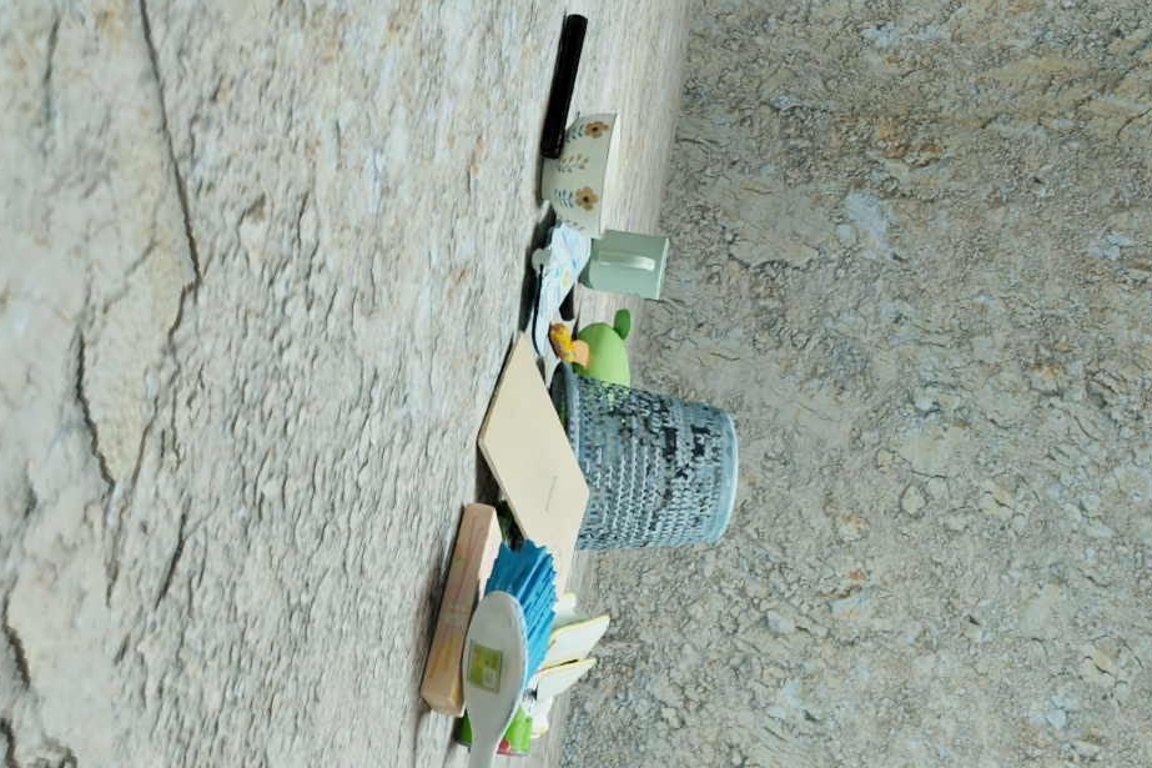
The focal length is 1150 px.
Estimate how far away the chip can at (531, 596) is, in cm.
110.4
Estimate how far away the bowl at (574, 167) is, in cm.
105.2
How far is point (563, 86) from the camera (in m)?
1.005
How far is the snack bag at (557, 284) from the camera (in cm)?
111.7
